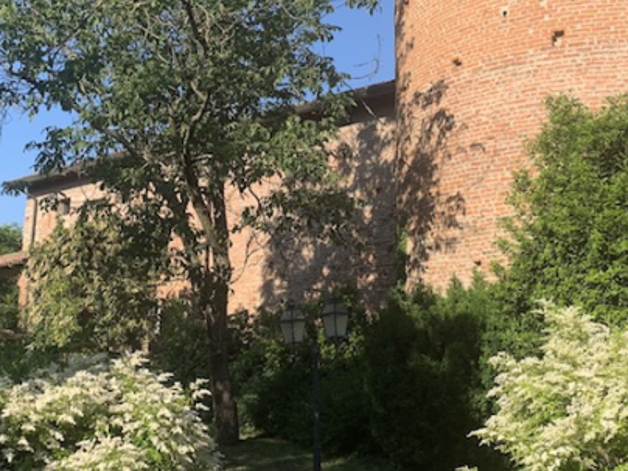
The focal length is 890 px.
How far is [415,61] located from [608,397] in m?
11.4

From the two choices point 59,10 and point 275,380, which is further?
point 275,380

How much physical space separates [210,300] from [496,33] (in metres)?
6.73

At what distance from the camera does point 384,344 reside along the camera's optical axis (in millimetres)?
14318

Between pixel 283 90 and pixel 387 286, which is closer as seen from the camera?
pixel 283 90

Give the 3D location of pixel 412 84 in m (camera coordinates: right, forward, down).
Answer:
(1.89, 16.69, -2.88)

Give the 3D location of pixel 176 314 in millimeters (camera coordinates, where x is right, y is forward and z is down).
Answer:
(-3231, 21566, 1847)

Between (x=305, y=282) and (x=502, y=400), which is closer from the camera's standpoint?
(x=502, y=400)

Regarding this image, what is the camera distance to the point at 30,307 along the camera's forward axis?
23.2 m

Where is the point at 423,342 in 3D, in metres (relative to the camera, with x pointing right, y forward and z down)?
(1.71, 13.86, 1.65)

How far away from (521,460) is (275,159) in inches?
299

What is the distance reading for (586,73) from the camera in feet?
46.3

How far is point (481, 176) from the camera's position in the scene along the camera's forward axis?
14.9 metres

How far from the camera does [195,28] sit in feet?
44.9

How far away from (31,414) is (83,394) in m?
0.37

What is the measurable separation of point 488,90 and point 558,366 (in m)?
8.89

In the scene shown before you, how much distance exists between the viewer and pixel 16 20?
13550mm

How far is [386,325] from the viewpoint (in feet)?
47.3

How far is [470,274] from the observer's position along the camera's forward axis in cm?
1503

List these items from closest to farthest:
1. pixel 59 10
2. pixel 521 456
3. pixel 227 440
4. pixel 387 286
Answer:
pixel 521 456 → pixel 59 10 → pixel 227 440 → pixel 387 286

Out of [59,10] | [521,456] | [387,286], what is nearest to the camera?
[521,456]

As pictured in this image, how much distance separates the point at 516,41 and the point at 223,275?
639cm

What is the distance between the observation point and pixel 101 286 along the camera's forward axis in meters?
20.9
